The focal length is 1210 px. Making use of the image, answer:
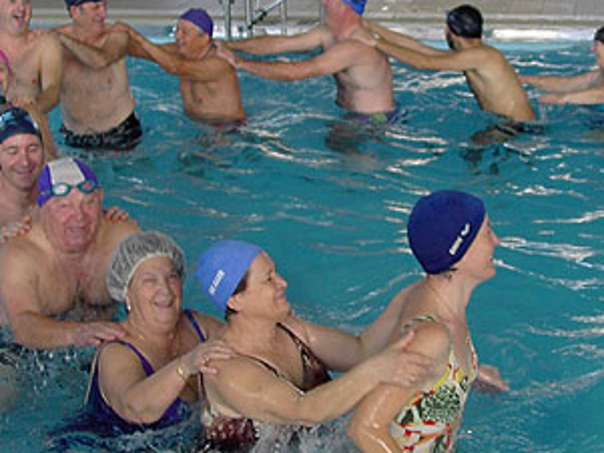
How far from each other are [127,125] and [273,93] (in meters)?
1.52

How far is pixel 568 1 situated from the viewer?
10.5 meters

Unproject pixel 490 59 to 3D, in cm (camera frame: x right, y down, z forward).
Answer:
(109, -97, 693)

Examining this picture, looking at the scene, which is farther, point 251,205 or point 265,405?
point 251,205

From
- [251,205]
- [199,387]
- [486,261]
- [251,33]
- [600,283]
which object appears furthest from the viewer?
[251,33]

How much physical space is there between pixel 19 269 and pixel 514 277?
234 centimetres

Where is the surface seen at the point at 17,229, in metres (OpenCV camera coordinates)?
(-1.00, 0.01, 4.35)

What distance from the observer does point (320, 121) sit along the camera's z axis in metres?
7.80

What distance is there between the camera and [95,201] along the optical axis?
13.9 ft

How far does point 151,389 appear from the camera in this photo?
3.38 metres

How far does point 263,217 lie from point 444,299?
3330mm

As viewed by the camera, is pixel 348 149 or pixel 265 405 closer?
pixel 265 405

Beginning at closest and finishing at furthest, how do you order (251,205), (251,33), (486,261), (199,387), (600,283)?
(486,261), (199,387), (600,283), (251,205), (251,33)

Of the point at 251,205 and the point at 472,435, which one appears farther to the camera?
the point at 251,205

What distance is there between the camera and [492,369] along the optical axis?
394 cm

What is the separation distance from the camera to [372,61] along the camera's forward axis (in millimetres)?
7234

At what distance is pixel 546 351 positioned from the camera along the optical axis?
4.83m

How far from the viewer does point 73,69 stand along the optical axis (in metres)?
6.91

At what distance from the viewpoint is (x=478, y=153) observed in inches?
280

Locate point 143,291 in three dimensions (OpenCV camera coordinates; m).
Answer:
(-0.46, 0.19, 3.56)

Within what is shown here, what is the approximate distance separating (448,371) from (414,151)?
4.10 metres

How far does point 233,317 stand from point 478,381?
107 centimetres

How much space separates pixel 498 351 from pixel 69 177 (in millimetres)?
1827
